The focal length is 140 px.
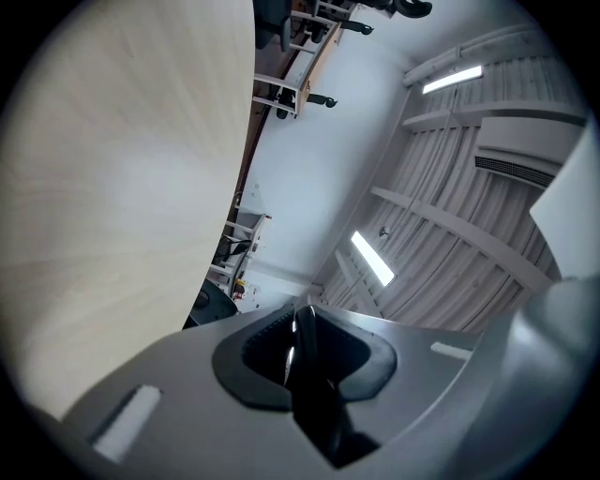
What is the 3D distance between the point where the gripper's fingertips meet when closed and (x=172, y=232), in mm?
365

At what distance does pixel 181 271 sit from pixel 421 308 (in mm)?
2361

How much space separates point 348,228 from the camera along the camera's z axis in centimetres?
331.3

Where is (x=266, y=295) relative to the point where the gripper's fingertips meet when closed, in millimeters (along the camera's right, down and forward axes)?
(-1017, 1725, 3956)

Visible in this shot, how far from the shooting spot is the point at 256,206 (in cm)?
310.8

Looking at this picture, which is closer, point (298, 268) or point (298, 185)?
point (298, 185)

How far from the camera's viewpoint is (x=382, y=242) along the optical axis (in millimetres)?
2482

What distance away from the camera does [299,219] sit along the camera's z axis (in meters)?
3.259

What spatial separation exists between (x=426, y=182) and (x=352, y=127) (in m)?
1.729

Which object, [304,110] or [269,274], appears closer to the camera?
[304,110]

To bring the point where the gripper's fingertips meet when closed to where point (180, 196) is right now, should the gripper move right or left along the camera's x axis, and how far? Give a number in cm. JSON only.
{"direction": "left", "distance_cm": 28.3}

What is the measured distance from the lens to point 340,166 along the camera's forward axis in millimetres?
2695

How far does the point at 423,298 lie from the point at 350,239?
86.14 inches

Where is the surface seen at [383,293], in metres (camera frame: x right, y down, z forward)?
(1.403, 0.946, 2.072)

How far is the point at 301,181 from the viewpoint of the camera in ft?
9.367

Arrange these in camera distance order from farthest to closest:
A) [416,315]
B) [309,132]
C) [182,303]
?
[309,132]
[416,315]
[182,303]

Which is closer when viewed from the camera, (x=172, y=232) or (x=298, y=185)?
(x=172, y=232)

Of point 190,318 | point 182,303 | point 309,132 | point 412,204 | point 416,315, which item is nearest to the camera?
point 182,303

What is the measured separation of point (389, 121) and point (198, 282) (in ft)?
12.672

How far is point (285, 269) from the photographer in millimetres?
3938

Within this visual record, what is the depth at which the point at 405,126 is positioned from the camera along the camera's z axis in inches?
82.17

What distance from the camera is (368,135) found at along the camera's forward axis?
235.7 cm

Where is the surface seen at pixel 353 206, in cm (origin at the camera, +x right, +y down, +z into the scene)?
(123.4, -70.5, 308.1)

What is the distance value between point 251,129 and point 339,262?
3.312m

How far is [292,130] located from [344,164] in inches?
49.14

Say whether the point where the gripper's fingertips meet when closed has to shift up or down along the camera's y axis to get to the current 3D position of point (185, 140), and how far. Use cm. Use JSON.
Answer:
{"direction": "up", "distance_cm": 24.6}

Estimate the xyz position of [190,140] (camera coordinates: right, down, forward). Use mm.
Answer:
(-225, -202, 214)
